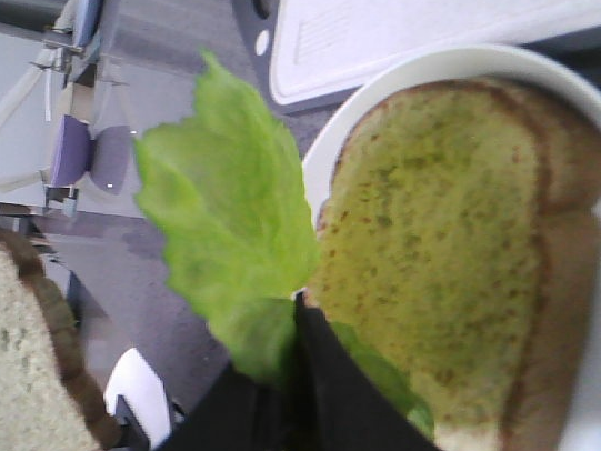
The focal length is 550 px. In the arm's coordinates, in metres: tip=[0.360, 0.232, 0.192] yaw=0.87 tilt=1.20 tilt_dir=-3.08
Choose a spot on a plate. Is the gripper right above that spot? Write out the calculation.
Plate: pixel (598, 444)
Where the gripper would land: (480, 363)
Error right in the image ≈ 0.015 m
Error up in the image ≈ -0.019 m
Image right, in the arm's axes = (cos(yaw), sin(yaw)) = (cos(0.87), sin(0.87)) = (0.645, 0.764)
Image up, in the arm's axes = (-sin(yaw), cos(yaw)) = (-0.764, 0.645)
Move = error right · image right + error up · image up = 0.015 · (0.645, 0.764) + (-0.019) · (-0.764, 0.645) = (0.024, -0.001) m
Target = tip + move = (0.360, 0.232) + (0.024, -0.001) = (0.384, 0.231) m
Distance to move = √(0.024² + (-0.001)²) = 0.024 m
Lined up (within 0.02 m)? 0.024 ≥ 0.02, so no
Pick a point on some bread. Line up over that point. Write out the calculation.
Bread: pixel (3, 354)
Where the gripper would land: (480, 363)
Error right in the image ≈ -0.230 m
Error up in the image ≈ 0.023 m
Image right, in the arm's axes = (cos(yaw), sin(yaw)) = (cos(0.87), sin(0.87)) = (0.645, 0.764)
Image up, in the arm's axes = (-sin(yaw), cos(yaw)) = (-0.764, 0.645)
Move = error right · image right + error up · image up = -0.230 · (0.645, 0.764) + 0.023 · (-0.764, 0.645) = (-0.166, -0.161) m
Target = tip + move = (0.360, 0.232) + (-0.166, -0.161) = (0.194, 0.071) m
Distance to move = √((-0.166)² + (-0.161)²) = 0.231 m
Lined up before the move (within 0.02 m)? 0.231 ≥ 0.02, so no
